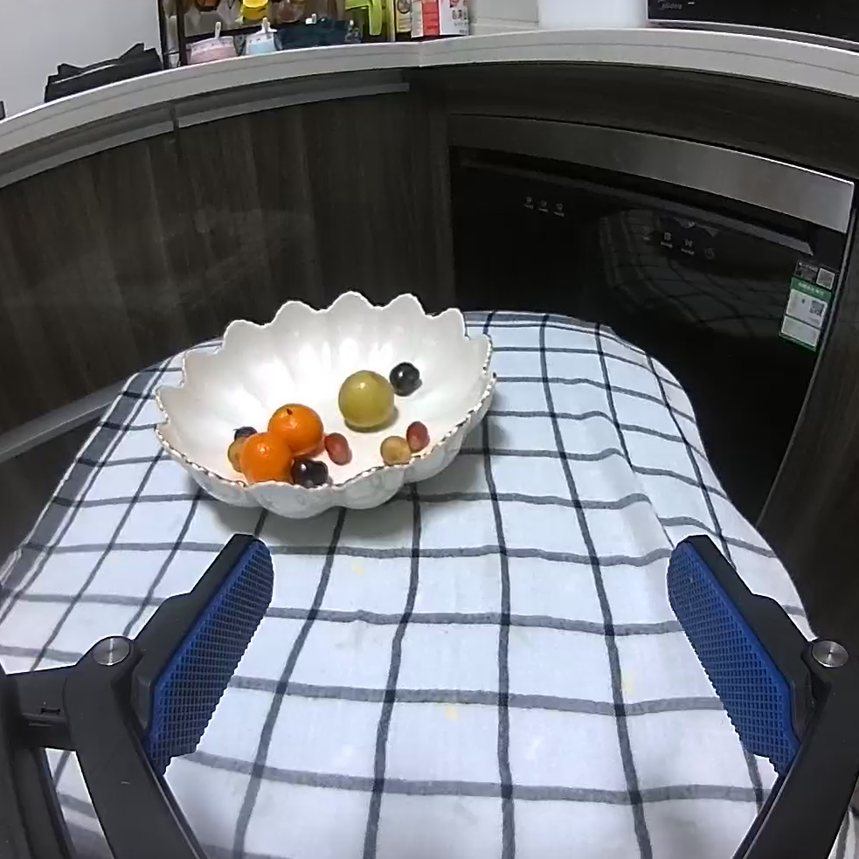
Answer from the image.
1. Q: distance between the built-in dishwasher at (707, 253) and the checked cloth at (469, 711) (mm)?
489 millimetres
2. Does a 22 millimetres opening suffice to grasp the yellow-green round fruit at (367, 399) across its width? Reply YES or NO.
NO
